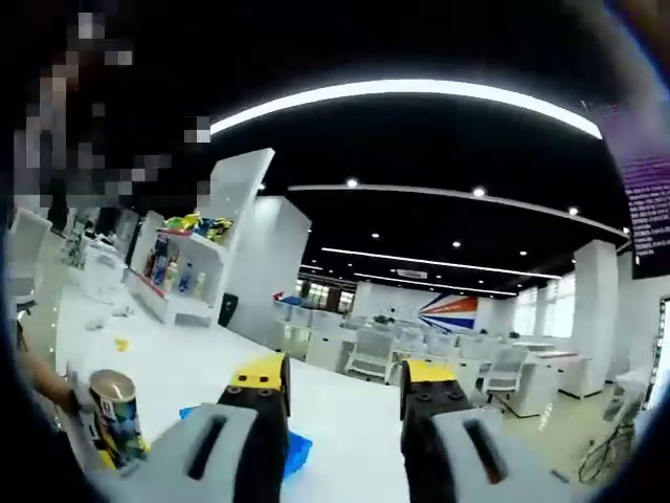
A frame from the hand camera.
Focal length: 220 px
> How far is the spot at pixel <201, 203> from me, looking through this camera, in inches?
About 62.5 inches.
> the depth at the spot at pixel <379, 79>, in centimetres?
About 119.4 centimetres.
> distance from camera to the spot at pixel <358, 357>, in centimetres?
About 227.3 centimetres.
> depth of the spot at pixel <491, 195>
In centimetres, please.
About 234.2 centimetres.
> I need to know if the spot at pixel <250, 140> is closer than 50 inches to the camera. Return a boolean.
False
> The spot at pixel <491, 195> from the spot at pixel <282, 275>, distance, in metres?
About 3.304 metres.
